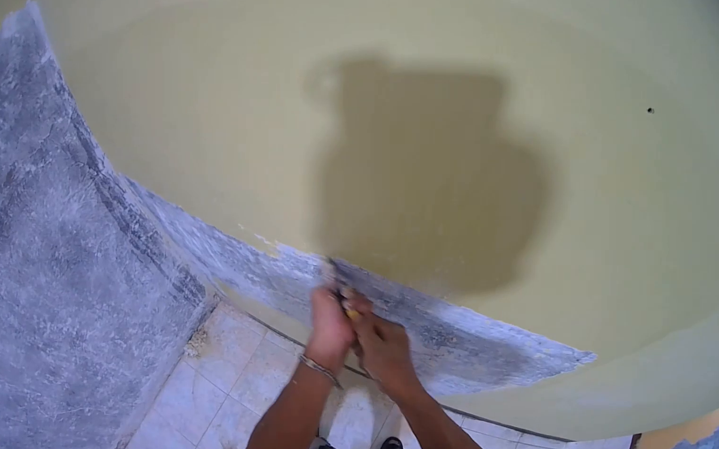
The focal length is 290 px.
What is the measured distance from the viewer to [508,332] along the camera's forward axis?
0.38 m

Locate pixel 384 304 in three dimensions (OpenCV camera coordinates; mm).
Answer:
(43, 139, 492)

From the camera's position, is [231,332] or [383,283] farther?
[231,332]

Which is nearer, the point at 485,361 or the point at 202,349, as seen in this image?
the point at 485,361

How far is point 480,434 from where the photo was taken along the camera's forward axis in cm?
123.7

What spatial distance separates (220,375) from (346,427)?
0.77 meters

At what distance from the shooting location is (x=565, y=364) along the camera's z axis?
38.2 centimetres

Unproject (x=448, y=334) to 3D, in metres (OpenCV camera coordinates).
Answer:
(0.164, 0.199, 0.487)

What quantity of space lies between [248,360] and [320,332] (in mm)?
1330

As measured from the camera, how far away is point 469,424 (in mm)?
1237

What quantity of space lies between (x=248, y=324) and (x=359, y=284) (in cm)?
131.7

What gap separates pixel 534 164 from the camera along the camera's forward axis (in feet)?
0.58

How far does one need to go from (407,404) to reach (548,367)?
0.32 m

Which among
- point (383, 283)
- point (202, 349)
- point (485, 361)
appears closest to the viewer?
point (383, 283)

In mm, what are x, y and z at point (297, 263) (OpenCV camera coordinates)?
(-115, 73, 535)

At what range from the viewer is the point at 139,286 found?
0.98 metres

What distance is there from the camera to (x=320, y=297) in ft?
1.32

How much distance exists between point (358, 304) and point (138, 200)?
0.95m

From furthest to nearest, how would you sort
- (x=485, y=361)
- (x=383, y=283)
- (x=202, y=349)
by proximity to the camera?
(x=202, y=349) > (x=485, y=361) > (x=383, y=283)

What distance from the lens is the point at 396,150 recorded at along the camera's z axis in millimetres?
232

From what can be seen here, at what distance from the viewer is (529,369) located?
46.2 cm

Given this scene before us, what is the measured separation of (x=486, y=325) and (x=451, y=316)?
58 millimetres
